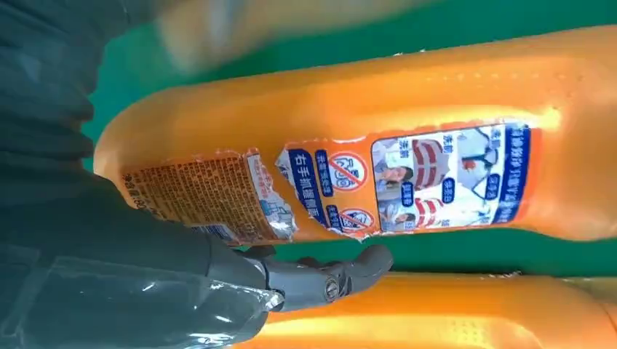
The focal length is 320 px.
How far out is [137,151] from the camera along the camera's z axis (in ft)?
0.421

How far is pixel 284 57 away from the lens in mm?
168

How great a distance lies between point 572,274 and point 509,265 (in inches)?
1.65

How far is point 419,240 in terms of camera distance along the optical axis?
222 millimetres

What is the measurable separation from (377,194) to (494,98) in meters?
0.052

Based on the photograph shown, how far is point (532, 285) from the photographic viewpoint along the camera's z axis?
186 millimetres

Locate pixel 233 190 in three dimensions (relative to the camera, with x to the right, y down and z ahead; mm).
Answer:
(-30, 6, 126)

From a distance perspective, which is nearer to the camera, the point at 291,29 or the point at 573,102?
the point at 573,102

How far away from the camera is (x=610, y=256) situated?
0.203 meters

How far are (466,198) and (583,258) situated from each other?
6.27 inches

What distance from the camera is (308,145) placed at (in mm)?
116

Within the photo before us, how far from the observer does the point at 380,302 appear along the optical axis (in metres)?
0.200

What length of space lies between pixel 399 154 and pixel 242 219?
0.068 m

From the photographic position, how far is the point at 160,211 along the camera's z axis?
0.426 ft

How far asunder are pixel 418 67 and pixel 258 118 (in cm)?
6.2

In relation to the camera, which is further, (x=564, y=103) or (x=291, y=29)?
(x=291, y=29)

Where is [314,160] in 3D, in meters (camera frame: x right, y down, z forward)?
(0.002, -0.006, 0.117)

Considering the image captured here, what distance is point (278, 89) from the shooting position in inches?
4.86

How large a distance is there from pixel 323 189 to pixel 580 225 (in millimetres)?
98

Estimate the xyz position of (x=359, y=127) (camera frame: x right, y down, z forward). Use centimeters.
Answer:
(1.8, -1.8, 11.2)
